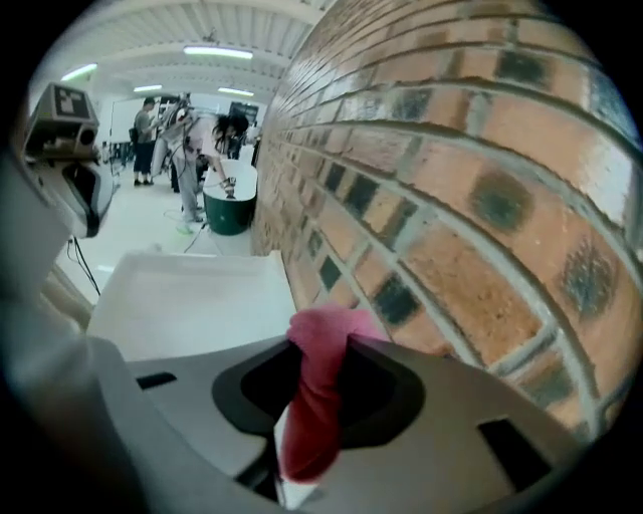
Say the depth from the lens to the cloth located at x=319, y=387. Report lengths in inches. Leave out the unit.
3.2
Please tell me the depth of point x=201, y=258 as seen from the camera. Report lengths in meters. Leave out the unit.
0.385
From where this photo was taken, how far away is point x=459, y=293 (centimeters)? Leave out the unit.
8.5
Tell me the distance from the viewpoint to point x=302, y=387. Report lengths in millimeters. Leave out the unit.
84
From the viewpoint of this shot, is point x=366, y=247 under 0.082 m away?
no
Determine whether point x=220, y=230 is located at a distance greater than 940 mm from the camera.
yes
